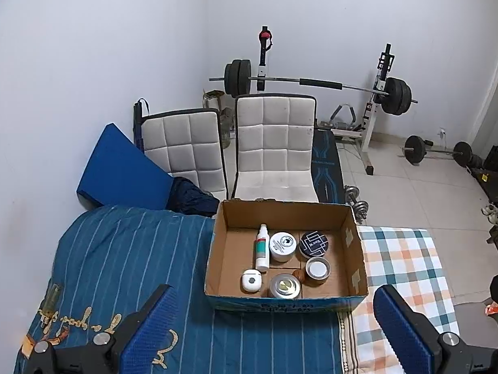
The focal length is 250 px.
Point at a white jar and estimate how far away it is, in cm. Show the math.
Location: (283, 247)
Opposite edges: (283, 232), (283, 262)
Size in the image = 262 - 232 = 30 px
Physical size ≈ 7.6 cm
Depth = focal length · physical size / size in the image = 250 · 7.6 / 30 = 63.3 cm
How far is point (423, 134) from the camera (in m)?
2.304
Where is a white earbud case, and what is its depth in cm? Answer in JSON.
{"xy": [251, 281], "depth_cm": 56.5}
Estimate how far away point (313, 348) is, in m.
0.484
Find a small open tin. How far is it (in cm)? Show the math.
Location: (317, 268)
Opposite edges: (305, 264), (329, 273)
Size in the image = √((329 - 305)² + (273 - 264)²) = 26 px
Physical size ≈ 6.3 cm
Depth = focal length · physical size / size in the image = 250 · 6.3 / 26 = 60.6 cm
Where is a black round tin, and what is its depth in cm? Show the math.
Location: (314, 244)
Opposite edges: (298, 246), (328, 243)
Size in the image = √((328 - 298)² + (246 - 243)²) = 30 px
Physical size ≈ 7.8 cm
Depth = focal length · physical size / size in the image = 250 · 7.8 / 30 = 65.0 cm
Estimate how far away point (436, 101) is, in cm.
196.7
